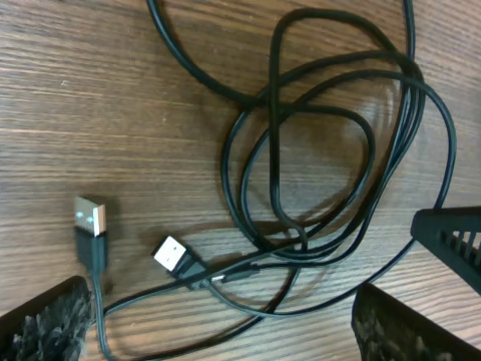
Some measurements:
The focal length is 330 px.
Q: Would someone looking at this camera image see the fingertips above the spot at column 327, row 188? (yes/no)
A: No
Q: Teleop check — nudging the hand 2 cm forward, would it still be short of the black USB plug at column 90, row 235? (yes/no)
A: Yes
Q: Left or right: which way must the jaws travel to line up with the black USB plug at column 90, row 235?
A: Left
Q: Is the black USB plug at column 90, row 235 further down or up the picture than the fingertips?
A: Up
